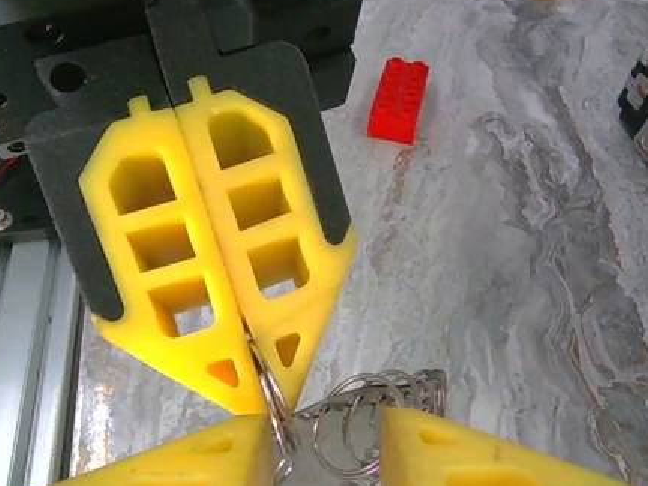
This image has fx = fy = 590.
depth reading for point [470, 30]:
476 millimeters
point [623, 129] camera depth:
410 millimeters
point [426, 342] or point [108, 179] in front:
Point [108, 179]
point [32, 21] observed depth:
103 millimeters
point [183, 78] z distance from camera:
104 millimeters
